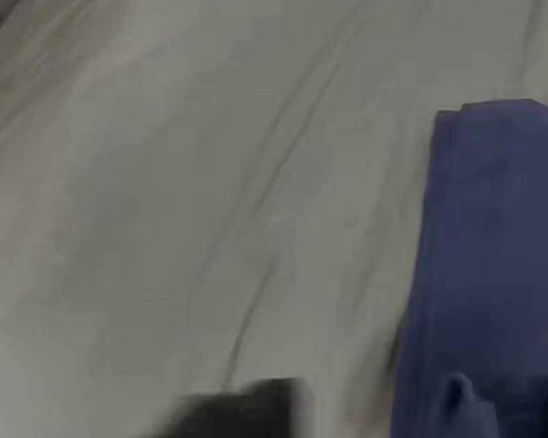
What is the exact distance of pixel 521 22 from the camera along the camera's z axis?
0.221 metres

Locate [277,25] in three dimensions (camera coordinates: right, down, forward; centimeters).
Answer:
(-0.5, -13.9, 27.0)

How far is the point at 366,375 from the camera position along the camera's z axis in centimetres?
17.7

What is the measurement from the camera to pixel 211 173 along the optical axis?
0.237m

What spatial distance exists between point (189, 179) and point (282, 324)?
10.3 centimetres

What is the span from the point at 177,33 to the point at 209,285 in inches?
7.91

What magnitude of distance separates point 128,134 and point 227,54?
0.087 metres

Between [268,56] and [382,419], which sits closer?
[382,419]

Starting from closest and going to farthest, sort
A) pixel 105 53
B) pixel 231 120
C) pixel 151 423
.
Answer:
pixel 151 423 → pixel 231 120 → pixel 105 53

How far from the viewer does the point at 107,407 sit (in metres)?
0.209

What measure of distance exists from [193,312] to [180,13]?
0.784ft

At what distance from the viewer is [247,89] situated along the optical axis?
253mm

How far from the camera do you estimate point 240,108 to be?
24.8 cm

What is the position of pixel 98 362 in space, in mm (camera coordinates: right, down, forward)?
(-111, 82, 221)

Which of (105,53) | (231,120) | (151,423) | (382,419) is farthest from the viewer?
(105,53)

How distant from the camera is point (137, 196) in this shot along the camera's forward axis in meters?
0.248

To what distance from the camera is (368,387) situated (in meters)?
0.175

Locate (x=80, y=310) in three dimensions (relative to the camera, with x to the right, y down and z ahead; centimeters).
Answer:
(-12.6, 5.5, 23.6)

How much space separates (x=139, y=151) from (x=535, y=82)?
26.2cm

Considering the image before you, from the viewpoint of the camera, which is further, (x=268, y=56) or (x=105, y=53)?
(x=105, y=53)

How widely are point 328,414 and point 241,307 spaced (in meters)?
0.070

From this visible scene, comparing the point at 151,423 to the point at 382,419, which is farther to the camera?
the point at 151,423

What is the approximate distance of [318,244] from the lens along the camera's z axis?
0.670 feet
